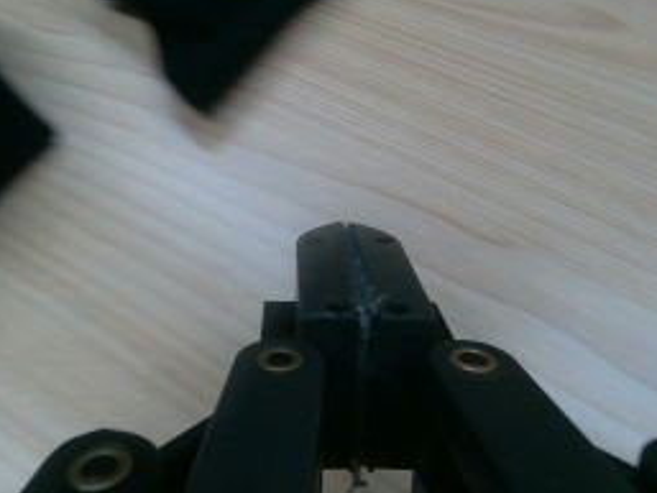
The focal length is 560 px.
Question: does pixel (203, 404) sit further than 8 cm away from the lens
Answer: yes

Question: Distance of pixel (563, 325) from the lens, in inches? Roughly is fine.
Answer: 6 in

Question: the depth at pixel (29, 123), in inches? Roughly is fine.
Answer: 6 in

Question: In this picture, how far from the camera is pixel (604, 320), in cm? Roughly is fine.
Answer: 15 cm

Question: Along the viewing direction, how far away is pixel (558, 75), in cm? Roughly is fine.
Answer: 18 cm

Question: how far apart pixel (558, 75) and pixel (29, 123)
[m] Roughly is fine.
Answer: 0.17 m

